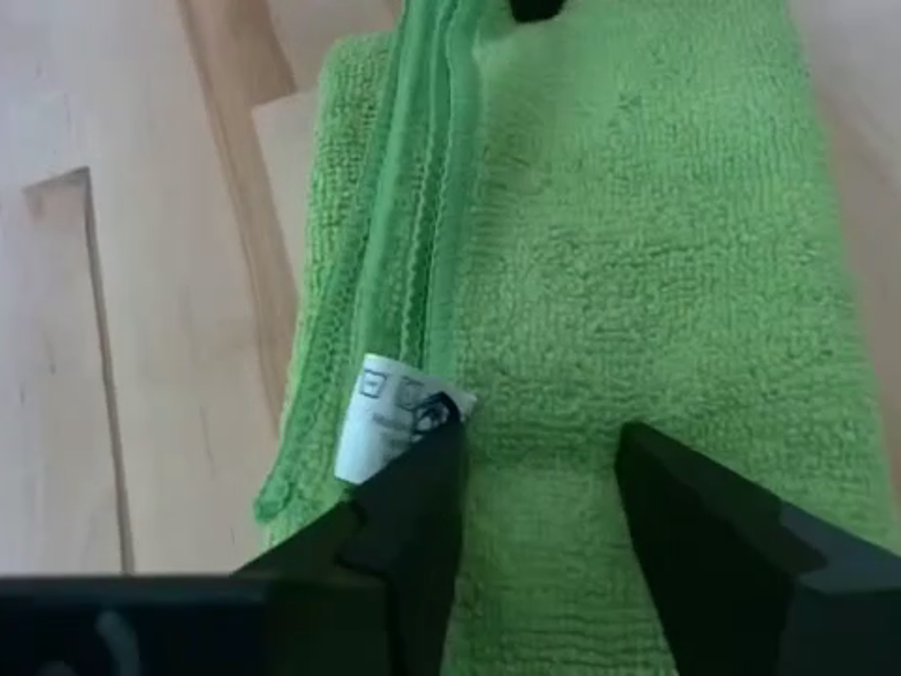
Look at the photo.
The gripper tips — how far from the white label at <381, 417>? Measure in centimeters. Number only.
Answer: 3.1
